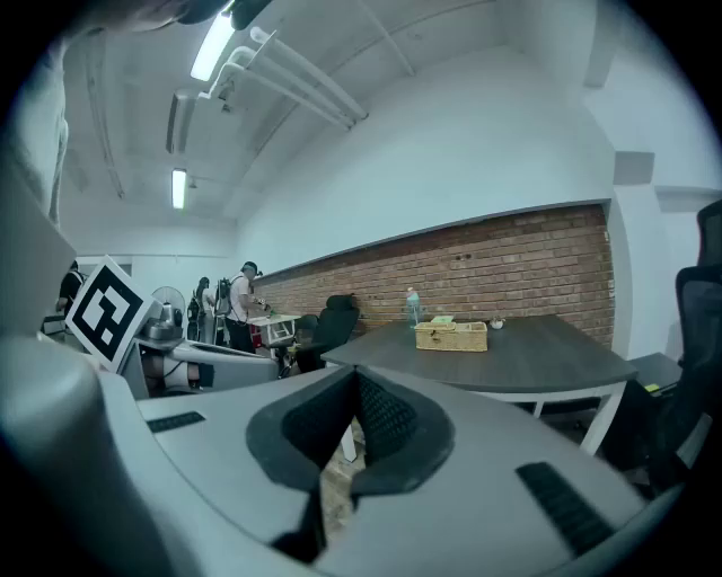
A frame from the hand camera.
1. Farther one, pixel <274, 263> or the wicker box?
pixel <274, 263>
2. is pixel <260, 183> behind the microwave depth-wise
not visible
